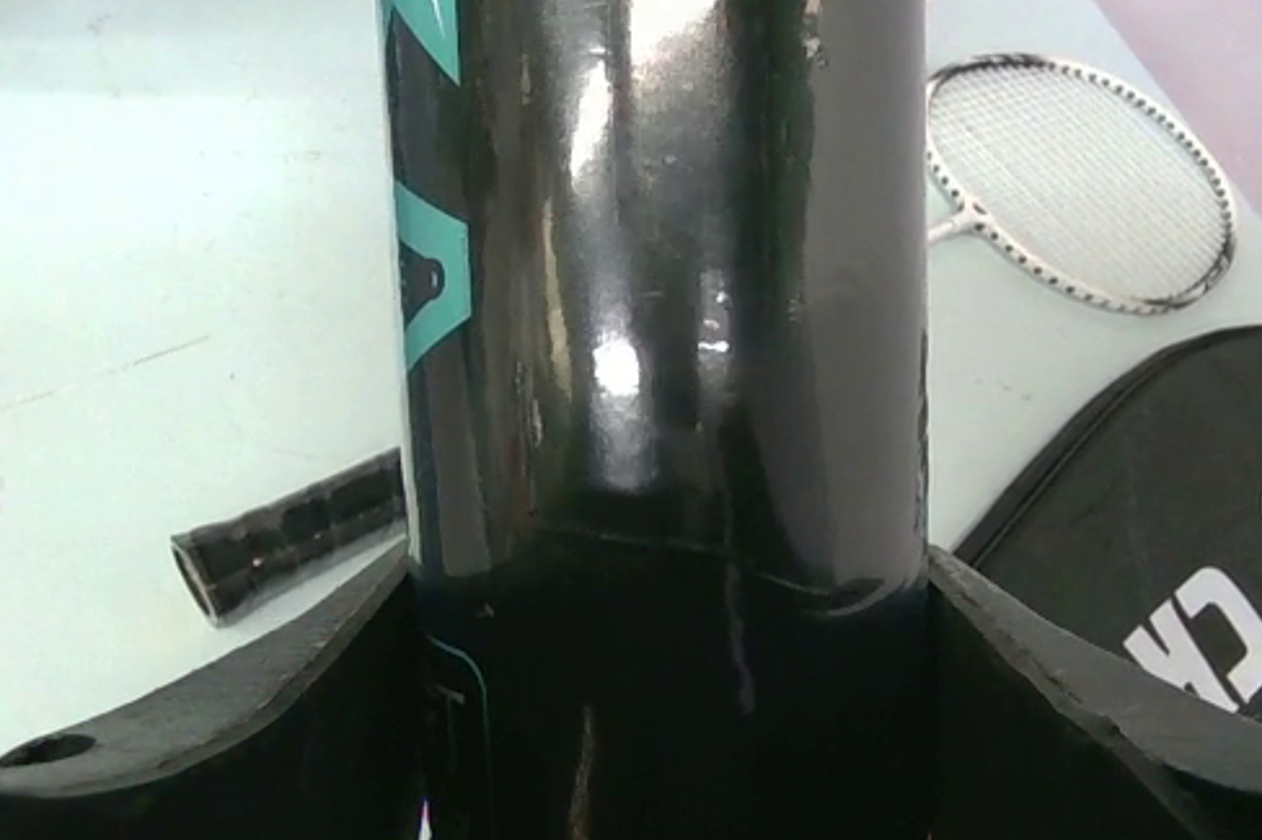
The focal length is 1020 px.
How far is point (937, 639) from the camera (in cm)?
12.1
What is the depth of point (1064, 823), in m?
0.084
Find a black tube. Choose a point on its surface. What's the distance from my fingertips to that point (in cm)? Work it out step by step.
Where the fingertips would meet: at (675, 565), depth ≈ 14.9 cm
Black tube: at (658, 24), depth ≈ 9.8 cm
Ahead = object depth − fingertip depth = 9.8 − 14.9 = -5.1 cm
Right of the fingertips ≈ -0.1 cm
Down from the fingertips ≈ -5.8 cm
Distance = √(ahead² + right² + down²) = √((-5.1)² + (-0.1)² + (-5.8)²) = 7.7 cm
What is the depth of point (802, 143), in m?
0.102
